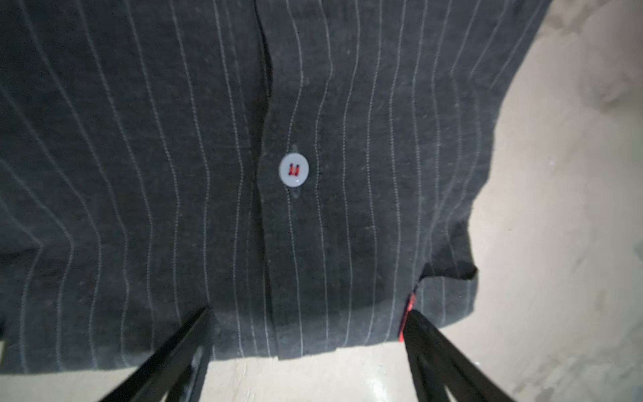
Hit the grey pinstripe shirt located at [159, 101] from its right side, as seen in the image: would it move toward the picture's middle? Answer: no
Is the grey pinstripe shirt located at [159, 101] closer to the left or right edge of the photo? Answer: left
